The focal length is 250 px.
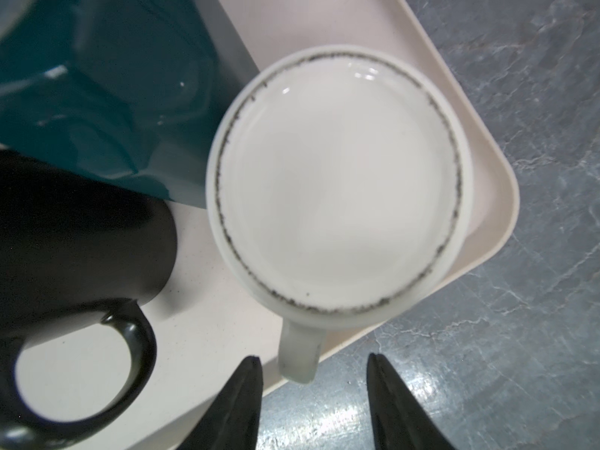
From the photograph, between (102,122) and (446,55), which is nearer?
(102,122)

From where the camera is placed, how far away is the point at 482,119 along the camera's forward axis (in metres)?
0.142

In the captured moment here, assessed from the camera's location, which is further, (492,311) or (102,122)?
(492,311)

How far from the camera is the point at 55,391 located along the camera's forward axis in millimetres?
179

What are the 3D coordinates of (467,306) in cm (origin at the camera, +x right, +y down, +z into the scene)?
(9.9, 4.4, 14.2)

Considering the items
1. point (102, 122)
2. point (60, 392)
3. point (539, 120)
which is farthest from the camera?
point (60, 392)

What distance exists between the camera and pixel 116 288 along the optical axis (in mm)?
128

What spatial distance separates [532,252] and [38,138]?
21.4 cm

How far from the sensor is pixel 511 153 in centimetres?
13.9

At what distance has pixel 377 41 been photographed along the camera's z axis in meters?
0.149

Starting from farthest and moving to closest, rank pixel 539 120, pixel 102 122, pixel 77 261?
pixel 539 120, pixel 77 261, pixel 102 122

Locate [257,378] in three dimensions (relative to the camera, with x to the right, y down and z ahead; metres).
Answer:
(-0.014, 0.049, 0.086)

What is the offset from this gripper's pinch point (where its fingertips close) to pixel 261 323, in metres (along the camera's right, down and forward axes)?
(-0.029, 0.006, 0.062)

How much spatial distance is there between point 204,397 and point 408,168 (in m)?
0.175

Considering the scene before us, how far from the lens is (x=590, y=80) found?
0.133 meters

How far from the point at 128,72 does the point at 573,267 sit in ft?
0.711

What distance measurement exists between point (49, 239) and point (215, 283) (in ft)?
0.268

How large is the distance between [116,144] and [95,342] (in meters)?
0.162

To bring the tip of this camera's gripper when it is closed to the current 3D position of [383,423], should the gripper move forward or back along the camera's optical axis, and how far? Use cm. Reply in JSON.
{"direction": "back", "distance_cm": 1.8}

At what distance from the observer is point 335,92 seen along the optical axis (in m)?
0.073

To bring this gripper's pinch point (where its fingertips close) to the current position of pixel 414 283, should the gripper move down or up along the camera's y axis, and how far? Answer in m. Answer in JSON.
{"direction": "up", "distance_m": 0.036}

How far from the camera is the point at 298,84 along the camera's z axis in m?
0.075

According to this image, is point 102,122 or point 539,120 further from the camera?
point 539,120

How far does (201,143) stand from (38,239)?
0.065 meters

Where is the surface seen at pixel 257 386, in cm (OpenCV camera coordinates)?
(-1.4, 5.1, 8.6)

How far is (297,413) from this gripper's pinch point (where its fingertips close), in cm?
8.5

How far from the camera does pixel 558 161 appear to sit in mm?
135
